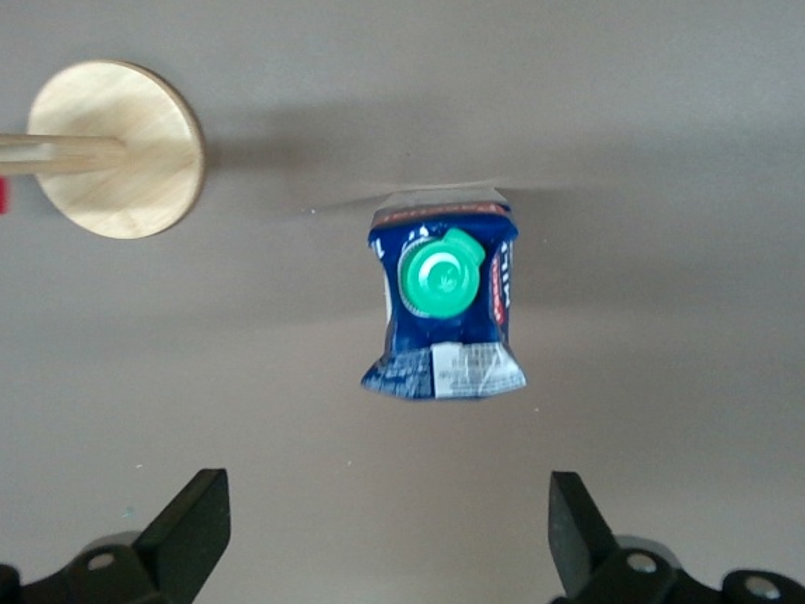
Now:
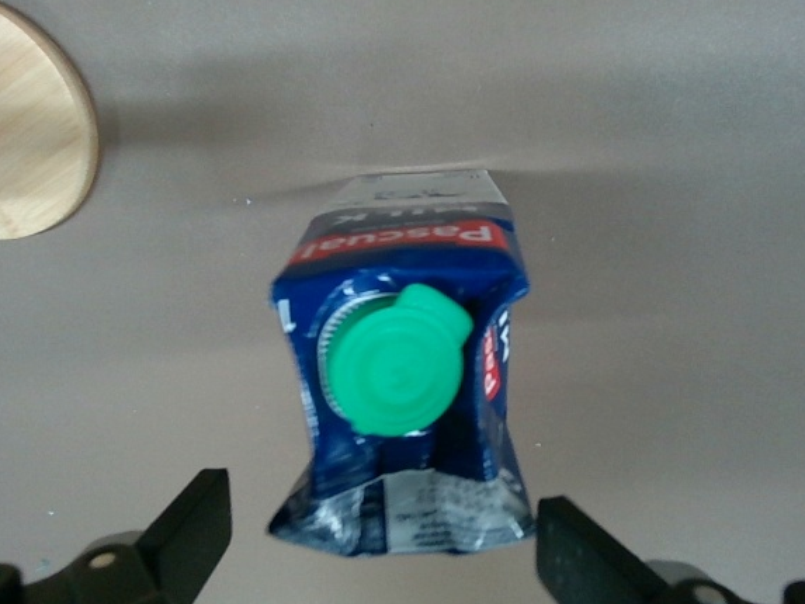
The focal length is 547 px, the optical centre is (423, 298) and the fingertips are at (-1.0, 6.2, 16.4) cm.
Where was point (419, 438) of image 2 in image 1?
[454, 326]
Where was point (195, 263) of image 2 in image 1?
[270, 258]
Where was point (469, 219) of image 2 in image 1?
[479, 204]
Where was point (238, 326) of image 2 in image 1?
[299, 308]
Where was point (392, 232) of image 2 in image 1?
[436, 208]
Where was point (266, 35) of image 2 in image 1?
[332, 90]
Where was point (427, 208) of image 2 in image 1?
[454, 201]
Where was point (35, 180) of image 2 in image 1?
[158, 193]
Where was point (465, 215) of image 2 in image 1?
[476, 203]
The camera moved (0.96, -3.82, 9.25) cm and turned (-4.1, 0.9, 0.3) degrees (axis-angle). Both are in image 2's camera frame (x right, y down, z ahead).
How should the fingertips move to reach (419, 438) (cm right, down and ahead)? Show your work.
Same point in image 1: (454, 326)
Lens distortion: small
With the camera's turn undone = (454, 326) rotated by (4.1, -0.9, -0.3) degrees = (445, 287)
Disparity in y = 287 - 438 = -151 px
Pixels from centre = 287 - 298 = -11 px
Depth = (focal length * move down - pixels from centre * move ahead) / disparity = (547 * (-3.82) - (-11) * 9.25) / (-151) = (-2089.54 - (-101.75)) / (-151) = -1987.79 / (-151) = 13.2 cm
Right of the camera = (x - centre x) * depth / focal length = (419 - 423) * 13.2 / 547 = -0.1 cm
Down from the camera = (y - centre y) * depth / focal length = (438 - 298) * 13.2 / 547 = 3.4 cm
Offset = (right, down, depth) - fingertips = (-0.1, 3.4, 13.2) - (-1.0, 6.2, 16.4) = (0.9, -2.8, -3.2) cm
Between the fingers? no
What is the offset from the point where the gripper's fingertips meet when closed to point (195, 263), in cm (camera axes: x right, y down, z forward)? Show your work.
Same point in image 1: (270, 258)
Lens distortion: small
With the camera's turn undone = (270, 258) rotated by (4.1, -0.9, -0.3) degrees = (259, 219)
Disparity in x = 259 - 195 = 64 px
Pixels from centre = 259 - 423 = -164 px
Depth = (focal length * move right - pixels from centre * move ahead) / disparity = (547 * 0.96 - (-164) * 9.25) / 64 = (525.12 - (-1517)) / 64 = 2042.12 / 64 = 31.9 cm
Right of the camera = (x - centre x) * depth / focal length = (195 - 423) * 31.9 / 547 = -13.3 cm
Down from the camera = (y - centre y) * depth / focal length = (263 - 298) * 31.9 / 547 = -2.0 cm
Offset = (right, down, depth) - fingertips = (-13.3, -2.0, 31.9) - (-1.0, 6.2, 16.4) = (-12.3, -8.2, 15.5) cm
Between the fingers? no
